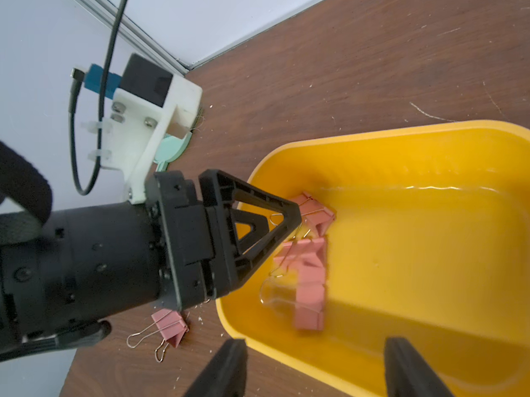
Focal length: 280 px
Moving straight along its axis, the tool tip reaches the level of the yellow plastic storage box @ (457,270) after 106 millimeters.
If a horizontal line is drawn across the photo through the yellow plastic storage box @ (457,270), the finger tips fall below it.
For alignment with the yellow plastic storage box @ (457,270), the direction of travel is right.
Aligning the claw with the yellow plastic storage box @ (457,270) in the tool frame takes 116 millimeters to the right and 55 millimeters down.
